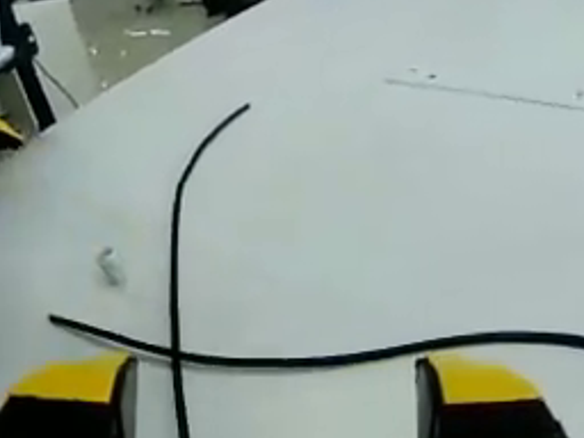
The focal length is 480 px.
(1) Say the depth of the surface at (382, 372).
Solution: 29.9 cm.
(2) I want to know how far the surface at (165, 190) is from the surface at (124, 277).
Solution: 12.8 cm.
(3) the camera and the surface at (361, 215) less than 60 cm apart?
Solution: Yes.
